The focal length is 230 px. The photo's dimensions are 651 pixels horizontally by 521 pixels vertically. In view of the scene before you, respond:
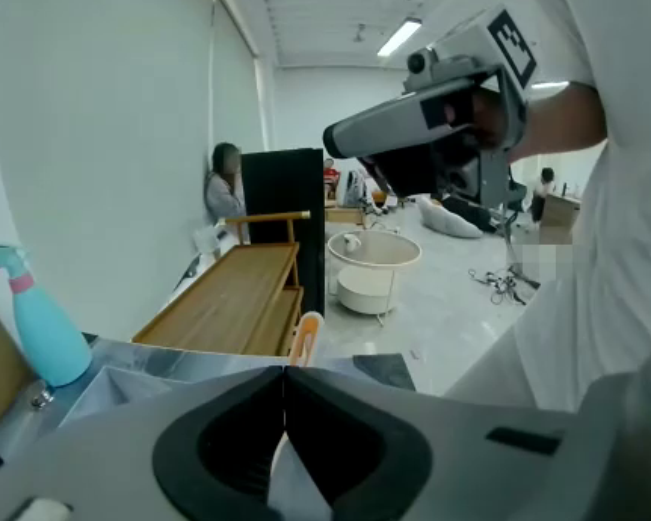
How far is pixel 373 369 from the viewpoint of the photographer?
0.254 metres

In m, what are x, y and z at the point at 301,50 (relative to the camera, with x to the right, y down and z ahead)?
(-0.261, -3.858, 3.291)

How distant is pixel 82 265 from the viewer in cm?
40.9

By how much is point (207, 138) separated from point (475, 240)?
10.617ft

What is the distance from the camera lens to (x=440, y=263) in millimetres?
2305

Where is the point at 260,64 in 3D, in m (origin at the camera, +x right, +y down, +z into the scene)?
(-0.882, -3.122, 2.818)

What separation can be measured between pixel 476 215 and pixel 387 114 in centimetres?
358.3

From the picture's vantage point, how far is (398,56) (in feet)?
11.329

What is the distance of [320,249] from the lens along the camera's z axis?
4.045 ft

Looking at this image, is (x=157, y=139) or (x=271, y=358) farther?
(x=157, y=139)

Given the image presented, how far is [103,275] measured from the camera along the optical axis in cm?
49.9

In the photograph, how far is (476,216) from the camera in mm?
2984

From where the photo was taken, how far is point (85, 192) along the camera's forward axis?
16.26 inches

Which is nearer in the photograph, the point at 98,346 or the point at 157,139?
the point at 98,346

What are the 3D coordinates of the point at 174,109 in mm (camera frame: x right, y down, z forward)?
(-771, -824, 906)

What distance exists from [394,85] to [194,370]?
5246 millimetres

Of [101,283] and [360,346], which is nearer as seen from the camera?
[101,283]

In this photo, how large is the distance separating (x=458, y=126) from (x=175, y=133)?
1.338 m

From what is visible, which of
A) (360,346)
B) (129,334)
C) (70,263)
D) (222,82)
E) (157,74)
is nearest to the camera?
(70,263)

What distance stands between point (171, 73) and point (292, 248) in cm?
114.9

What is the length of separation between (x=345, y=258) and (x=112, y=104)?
51.43 inches

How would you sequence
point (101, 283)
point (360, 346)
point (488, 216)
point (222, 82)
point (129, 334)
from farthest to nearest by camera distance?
1. point (488, 216)
2. point (222, 82)
3. point (360, 346)
4. point (129, 334)
5. point (101, 283)

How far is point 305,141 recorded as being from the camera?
3.938 m
